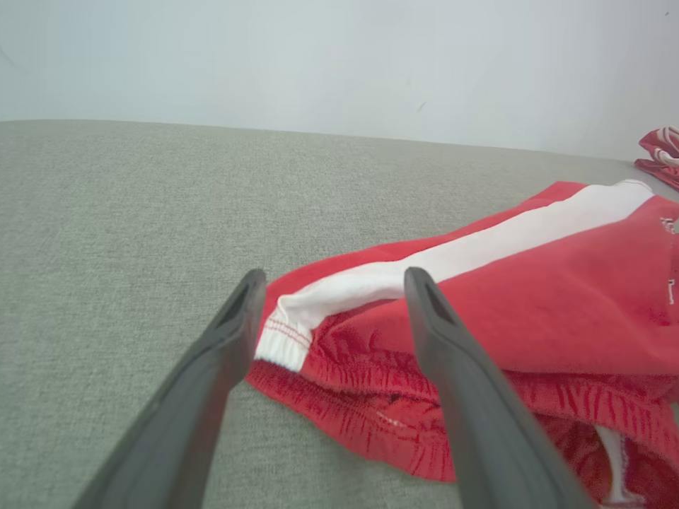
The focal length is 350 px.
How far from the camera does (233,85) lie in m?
0.504

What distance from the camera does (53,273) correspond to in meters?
0.179

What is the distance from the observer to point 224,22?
1.499 feet

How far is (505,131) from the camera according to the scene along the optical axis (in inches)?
24.72

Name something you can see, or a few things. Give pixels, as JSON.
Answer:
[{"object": "gathered waistband", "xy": [360, 381]}]

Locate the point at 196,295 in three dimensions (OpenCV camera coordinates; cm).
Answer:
(-7.6, 2.2, 18.0)

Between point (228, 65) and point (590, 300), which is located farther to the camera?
point (228, 65)

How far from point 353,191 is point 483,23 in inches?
16.75

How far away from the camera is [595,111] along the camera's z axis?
2.075 ft

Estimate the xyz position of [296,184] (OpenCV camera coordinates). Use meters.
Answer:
(-0.034, -0.055, 0.277)

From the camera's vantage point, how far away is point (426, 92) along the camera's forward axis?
56.2cm

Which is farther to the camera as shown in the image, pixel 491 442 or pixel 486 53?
pixel 486 53

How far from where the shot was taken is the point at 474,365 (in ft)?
0.245

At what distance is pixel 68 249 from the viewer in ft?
0.630

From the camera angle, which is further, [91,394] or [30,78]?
[30,78]

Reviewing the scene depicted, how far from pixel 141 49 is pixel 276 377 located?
51.0 cm

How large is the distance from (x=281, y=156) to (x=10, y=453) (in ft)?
0.890

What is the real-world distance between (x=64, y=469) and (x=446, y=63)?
625 millimetres
